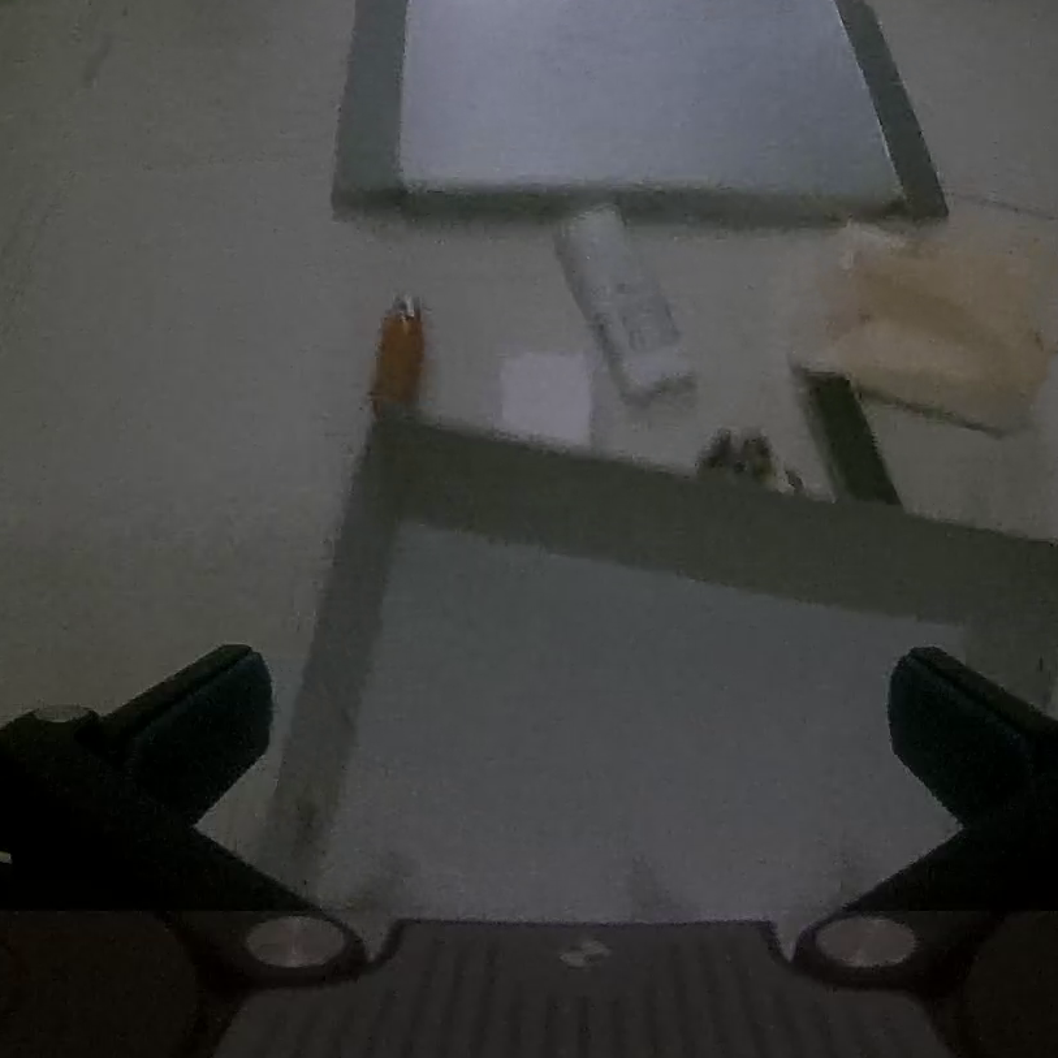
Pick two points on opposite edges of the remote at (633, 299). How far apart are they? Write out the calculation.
Actual span ≈ 5.1 cm
Endpoints: (587, 321), (660, 287)
Span in the image = √((660 - 587)² + (321 - 287)²) = 81 px
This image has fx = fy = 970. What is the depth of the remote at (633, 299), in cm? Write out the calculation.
Distance from the camera = focal length × actual span / span in the image = 970 × 5.1 / 81 = 61.1 cm
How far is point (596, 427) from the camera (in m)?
0.566
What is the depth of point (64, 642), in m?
0.478
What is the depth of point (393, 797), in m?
0.457
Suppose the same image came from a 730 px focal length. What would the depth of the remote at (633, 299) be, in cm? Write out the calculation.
Distance from the camera = focal length × actual span / span in the image = 730 × 5.1 / 81 = 46.0 cm
